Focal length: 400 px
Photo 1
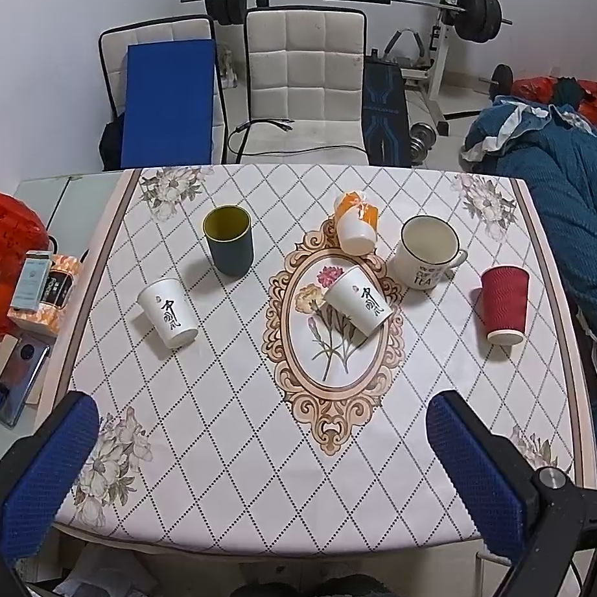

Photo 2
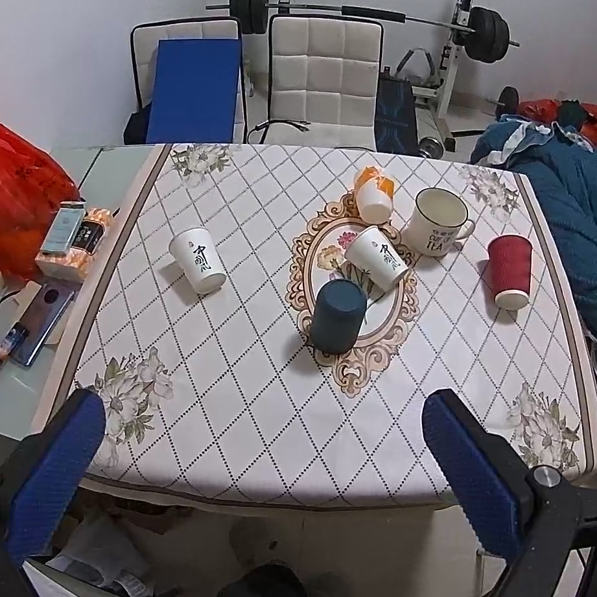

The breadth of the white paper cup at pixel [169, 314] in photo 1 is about 6.4 centimetres.
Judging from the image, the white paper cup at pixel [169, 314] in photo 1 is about 10.3 centimetres long.
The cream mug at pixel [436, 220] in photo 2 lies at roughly 58.6 centimetres from the camera.
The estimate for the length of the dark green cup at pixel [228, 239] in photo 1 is 11.4 centimetres.
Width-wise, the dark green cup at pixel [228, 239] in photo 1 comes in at 6.6 centimetres.
